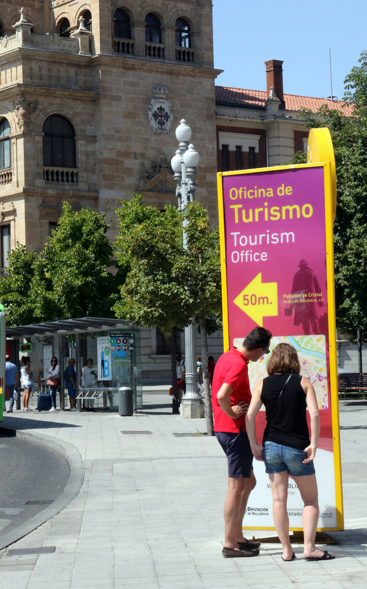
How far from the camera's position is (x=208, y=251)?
1828 centimetres

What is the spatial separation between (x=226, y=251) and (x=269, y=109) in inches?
1585

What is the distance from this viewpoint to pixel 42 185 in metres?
39.0

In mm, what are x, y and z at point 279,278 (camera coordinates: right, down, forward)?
(833, -136, 7770)

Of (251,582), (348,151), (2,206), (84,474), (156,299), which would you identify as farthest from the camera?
(2,206)

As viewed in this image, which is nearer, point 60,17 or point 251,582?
point 251,582

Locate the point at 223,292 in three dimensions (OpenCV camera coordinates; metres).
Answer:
(0.36, -0.02, 7.91)

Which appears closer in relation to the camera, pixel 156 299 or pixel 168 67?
pixel 156 299

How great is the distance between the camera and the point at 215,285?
17.2 meters

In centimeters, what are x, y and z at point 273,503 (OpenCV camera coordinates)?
(69, 161, 689)

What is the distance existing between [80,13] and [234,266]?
37.1 m

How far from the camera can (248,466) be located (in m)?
7.08

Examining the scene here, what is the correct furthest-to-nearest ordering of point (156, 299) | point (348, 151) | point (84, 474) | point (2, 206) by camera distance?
point (2, 206)
point (348, 151)
point (156, 299)
point (84, 474)

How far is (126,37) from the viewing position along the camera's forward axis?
41.8m

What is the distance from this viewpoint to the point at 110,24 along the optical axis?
4062cm

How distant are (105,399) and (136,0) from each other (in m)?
23.1

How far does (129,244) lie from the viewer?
58.3ft

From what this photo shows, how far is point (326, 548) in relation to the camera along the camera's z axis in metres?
7.26

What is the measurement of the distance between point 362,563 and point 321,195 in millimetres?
3051

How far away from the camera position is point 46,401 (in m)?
26.7

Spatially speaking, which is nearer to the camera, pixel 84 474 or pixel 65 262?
pixel 84 474

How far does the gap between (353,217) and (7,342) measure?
38.6 ft

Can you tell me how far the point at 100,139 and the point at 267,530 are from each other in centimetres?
3377
